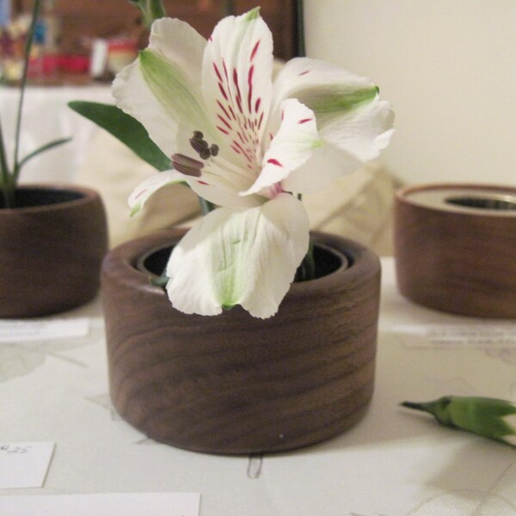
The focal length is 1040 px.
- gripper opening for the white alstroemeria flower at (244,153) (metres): 0.076
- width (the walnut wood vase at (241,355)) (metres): 0.072
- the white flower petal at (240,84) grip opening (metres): 0.017
